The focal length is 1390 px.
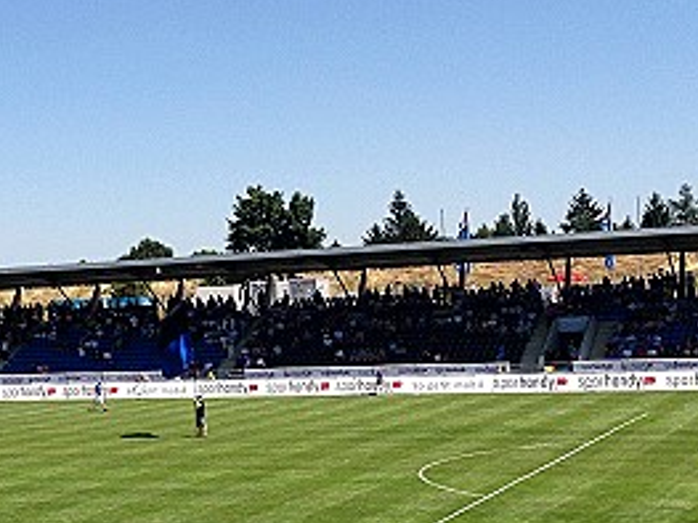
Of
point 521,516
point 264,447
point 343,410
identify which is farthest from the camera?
point 343,410

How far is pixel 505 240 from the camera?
72.8 meters

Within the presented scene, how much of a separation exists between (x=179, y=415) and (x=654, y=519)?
33948mm

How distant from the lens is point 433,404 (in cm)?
6223

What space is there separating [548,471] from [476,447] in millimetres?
6469

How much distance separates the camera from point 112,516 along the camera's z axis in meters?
33.4

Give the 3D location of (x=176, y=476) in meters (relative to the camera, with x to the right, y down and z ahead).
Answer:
(-5.01, 6.24, 39.93)

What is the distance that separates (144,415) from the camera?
205 feet

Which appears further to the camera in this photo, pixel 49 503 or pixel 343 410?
pixel 343 410

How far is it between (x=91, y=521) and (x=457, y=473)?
36.3ft

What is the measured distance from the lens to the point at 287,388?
238 ft

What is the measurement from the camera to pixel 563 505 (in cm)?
3283

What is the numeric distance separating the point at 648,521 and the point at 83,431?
29879 mm

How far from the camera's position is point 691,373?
66.1m

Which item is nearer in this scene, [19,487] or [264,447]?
[19,487]

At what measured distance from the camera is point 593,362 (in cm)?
7192

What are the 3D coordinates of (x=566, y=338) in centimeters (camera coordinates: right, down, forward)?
(1229, 438, 8000)

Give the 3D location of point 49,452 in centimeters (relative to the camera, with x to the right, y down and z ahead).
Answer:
(-1042, 666, 4756)

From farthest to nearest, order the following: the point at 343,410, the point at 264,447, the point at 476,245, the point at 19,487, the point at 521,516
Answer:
the point at 476,245, the point at 343,410, the point at 264,447, the point at 19,487, the point at 521,516

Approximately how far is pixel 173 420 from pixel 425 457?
18.8m

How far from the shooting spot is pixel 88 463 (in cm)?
4399

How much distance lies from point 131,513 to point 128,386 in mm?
42333

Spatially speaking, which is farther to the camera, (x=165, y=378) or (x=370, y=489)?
(x=165, y=378)
